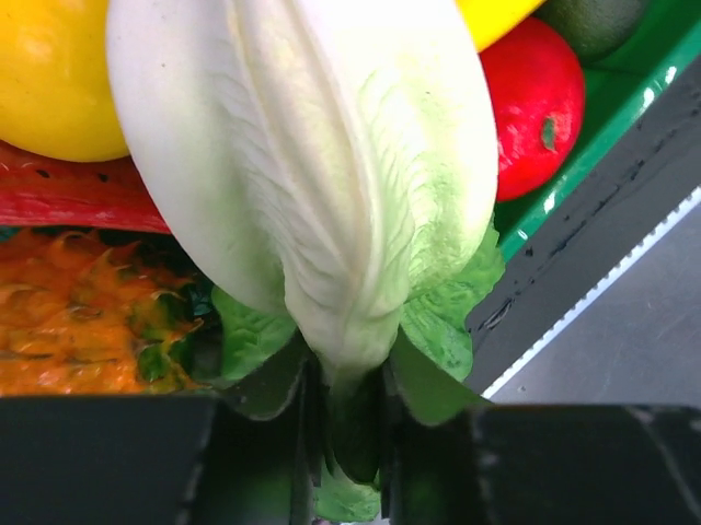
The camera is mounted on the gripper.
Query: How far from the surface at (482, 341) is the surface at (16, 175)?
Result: 280 millimetres
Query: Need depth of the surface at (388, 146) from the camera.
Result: 85 millimetres
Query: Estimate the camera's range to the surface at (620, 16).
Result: 173 millimetres
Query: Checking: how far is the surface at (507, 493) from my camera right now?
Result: 33 millimetres
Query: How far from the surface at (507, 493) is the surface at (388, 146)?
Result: 67 millimetres
